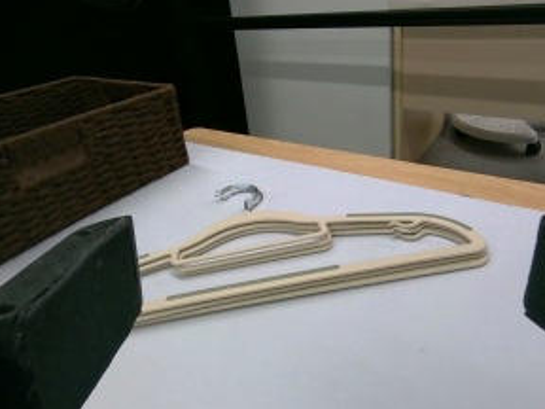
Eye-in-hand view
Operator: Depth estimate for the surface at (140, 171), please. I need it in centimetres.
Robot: 57.1 cm
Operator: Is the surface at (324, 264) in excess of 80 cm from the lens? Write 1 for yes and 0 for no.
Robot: 0
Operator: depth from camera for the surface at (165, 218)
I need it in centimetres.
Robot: 49.9 cm
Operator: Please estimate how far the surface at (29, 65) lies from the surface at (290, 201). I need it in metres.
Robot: 1.068 m
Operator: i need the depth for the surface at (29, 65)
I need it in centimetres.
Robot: 119.1 cm
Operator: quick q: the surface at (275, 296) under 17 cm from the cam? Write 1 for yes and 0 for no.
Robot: 0
